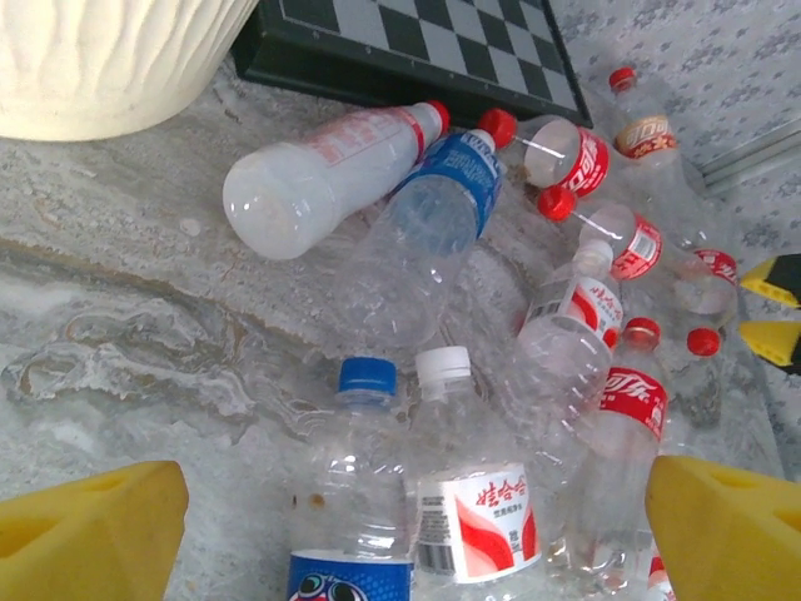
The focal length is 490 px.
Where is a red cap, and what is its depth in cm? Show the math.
Location: (496, 122)
Endpoints: (485, 112), (513, 140)
Span in the image = sqrt((513 - 485)^2 + (140 - 112)^2) = 40 px
True span: about 3.2 cm
Distance from the camera = focal length * true span / span in the image = 490 * 3.2 / 40 = 39.2 cm
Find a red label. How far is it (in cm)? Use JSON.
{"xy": [635, 395], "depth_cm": 37.1}
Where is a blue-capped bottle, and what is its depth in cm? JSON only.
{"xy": [393, 287], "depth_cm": 27.5}
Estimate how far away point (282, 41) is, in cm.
29.2
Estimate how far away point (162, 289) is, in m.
0.246
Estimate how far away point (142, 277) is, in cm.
24.2
